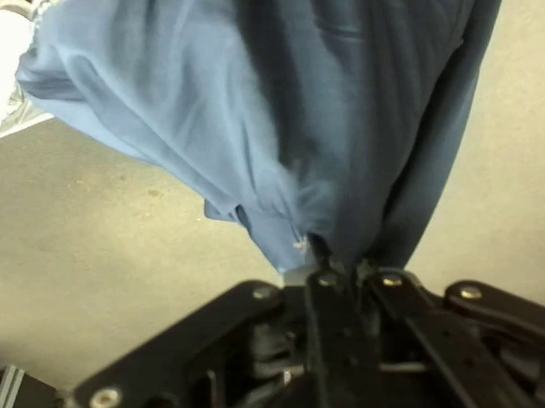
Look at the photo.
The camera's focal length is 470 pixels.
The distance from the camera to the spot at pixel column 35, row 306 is 9.4 ft.
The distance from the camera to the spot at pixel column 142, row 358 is 0.3 ft.
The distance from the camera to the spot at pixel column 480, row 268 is 8.2 ft.
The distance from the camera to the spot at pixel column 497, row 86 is 5.6 ft.
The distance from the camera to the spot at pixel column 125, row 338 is 10.3 ft.
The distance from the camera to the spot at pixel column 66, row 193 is 7.0 ft.
